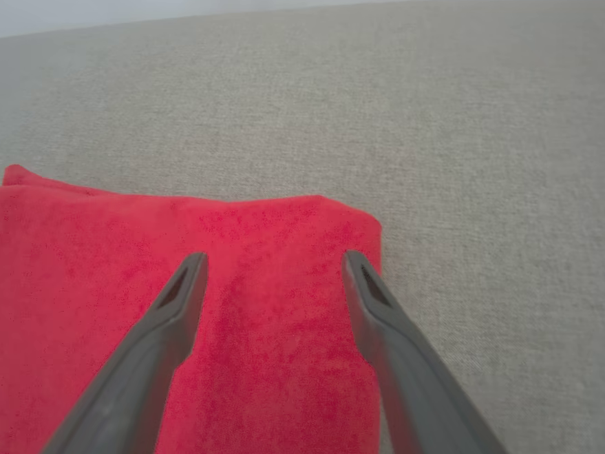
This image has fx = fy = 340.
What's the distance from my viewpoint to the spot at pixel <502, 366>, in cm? 14.5
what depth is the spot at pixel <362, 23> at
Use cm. 30.2
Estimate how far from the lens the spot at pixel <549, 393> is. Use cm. 13.9
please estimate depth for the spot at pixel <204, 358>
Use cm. 13.7
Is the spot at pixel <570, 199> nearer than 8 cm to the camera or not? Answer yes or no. No
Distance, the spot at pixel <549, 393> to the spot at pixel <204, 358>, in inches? 5.8
